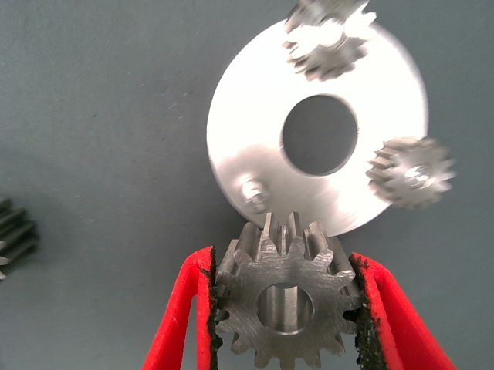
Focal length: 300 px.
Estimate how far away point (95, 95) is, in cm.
17.6
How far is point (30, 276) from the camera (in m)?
0.202
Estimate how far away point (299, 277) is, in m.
0.079
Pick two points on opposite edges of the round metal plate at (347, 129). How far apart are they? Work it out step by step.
True size ≈ 14.3 cm
Opposite edges: (208, 125), (426, 132)
Size in the image = sqrt((426 - 208)^2 + (132 - 125)^2) = 218 px
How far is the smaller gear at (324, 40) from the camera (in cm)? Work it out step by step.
True size ≈ 3.9 cm
Opposite edges: (287, 40), (366, 40)
Size in the image = 366 - 287 = 79 px
Depth = focal length * true size / size in the image = 300 * 3.9 / 79 = 14.8 cm
